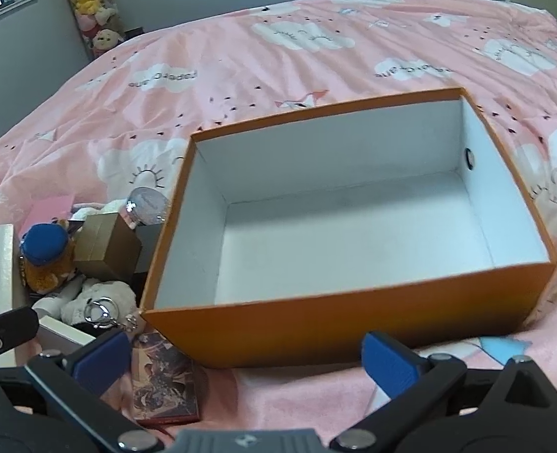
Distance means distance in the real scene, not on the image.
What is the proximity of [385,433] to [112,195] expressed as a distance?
51.7cm

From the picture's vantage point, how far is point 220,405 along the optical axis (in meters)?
0.291

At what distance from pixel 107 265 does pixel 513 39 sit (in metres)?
1.044

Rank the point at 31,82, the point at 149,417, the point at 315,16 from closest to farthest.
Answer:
the point at 149,417
the point at 315,16
the point at 31,82

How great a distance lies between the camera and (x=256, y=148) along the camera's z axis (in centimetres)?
40.1

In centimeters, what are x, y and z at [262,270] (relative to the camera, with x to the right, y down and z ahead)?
(-1.7, 4.6, 39.1)

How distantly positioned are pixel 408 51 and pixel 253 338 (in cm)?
73.4

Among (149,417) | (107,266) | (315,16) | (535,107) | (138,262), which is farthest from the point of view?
(315,16)

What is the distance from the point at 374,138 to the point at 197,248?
0.219m

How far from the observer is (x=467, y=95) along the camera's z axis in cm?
31.8

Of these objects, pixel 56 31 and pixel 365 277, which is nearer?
pixel 365 277

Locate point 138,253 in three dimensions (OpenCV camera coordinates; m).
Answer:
(-0.154, 0.029, 0.389)

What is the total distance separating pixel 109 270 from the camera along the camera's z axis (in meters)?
0.337

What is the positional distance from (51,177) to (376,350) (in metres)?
0.530

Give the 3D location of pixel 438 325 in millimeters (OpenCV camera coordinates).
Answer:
(121, 72, 252)

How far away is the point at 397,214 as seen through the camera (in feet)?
1.295

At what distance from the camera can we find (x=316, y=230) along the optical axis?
16.15 inches

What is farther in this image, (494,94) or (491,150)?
(494,94)

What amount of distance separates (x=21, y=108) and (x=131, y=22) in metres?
0.951

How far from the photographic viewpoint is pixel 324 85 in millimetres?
630

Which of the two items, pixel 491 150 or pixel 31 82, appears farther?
pixel 31 82

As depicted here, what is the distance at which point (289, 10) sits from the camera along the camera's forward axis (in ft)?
3.479

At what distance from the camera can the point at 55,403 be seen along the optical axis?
58mm
